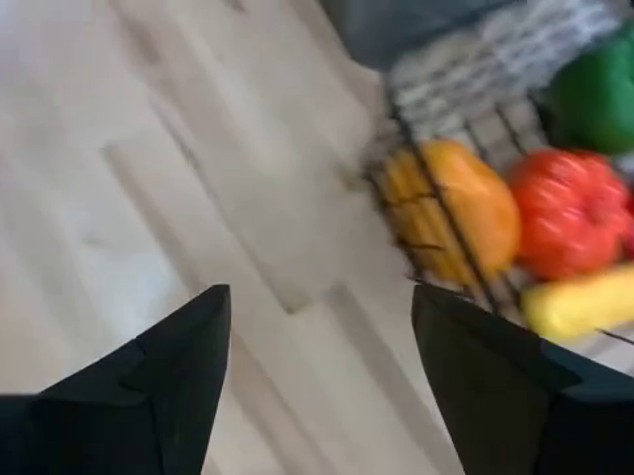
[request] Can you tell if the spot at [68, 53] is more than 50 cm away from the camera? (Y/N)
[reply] N
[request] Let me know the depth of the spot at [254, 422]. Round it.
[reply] 27 cm
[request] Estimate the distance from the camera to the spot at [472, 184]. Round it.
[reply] 24 cm
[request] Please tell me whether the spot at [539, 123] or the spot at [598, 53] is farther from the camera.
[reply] The spot at [539, 123]
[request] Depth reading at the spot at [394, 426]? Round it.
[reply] 29 cm
